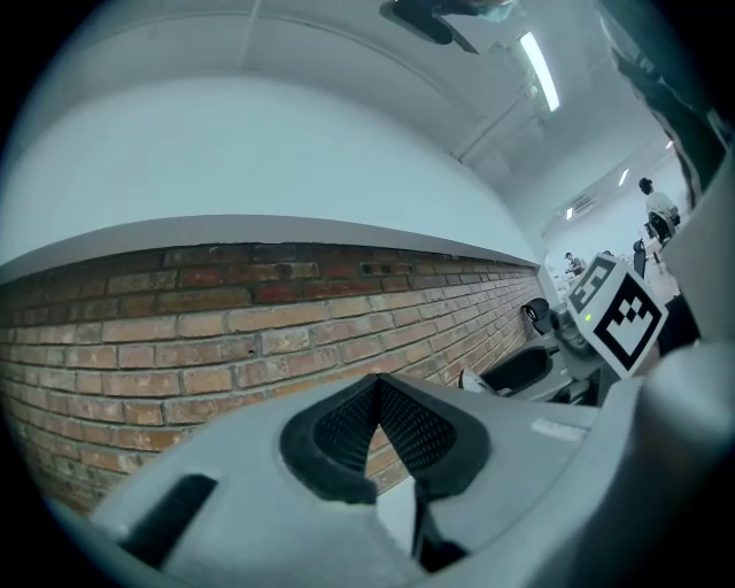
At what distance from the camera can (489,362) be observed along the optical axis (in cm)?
69.0

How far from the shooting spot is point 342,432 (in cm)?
6.8

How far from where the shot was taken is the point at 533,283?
71.97 inches

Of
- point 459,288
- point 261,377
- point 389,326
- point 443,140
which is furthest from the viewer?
point 443,140

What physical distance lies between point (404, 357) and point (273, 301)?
38.6 cm

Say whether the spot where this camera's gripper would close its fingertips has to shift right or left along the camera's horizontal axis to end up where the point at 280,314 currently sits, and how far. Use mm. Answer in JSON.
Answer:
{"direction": "left", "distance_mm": 220}

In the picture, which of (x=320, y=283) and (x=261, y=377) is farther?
(x=320, y=283)

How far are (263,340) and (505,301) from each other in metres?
1.352

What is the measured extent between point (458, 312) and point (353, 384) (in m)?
0.712

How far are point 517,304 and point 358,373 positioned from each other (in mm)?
1395

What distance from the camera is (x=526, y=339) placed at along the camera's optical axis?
1036 mm

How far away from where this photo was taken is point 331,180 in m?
0.423

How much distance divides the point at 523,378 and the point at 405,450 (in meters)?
0.193

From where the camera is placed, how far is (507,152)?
1.968 metres

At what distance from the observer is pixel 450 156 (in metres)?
1.517

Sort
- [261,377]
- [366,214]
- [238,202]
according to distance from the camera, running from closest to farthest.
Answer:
1. [238,202]
2. [261,377]
3. [366,214]

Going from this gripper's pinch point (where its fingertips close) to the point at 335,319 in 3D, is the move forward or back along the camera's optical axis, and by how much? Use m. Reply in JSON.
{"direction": "forward", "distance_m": 0.325}

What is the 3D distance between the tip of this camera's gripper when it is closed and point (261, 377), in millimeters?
333

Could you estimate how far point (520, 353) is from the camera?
0.171 meters

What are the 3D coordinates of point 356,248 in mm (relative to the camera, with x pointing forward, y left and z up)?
(554, 50, 142)

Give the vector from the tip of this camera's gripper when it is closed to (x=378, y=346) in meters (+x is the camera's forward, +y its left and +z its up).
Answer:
(0.353, -0.010, -0.096)

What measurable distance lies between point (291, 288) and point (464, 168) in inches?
89.44

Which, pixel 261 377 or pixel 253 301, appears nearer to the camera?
pixel 261 377

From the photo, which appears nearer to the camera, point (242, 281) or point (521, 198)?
point (242, 281)

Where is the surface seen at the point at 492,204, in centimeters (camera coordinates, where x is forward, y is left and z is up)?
(151.6, -127.8, 92.8)

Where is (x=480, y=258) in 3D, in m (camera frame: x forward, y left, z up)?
(1.041, -0.726, 0.221)

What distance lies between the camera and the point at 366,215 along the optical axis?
0.432 metres
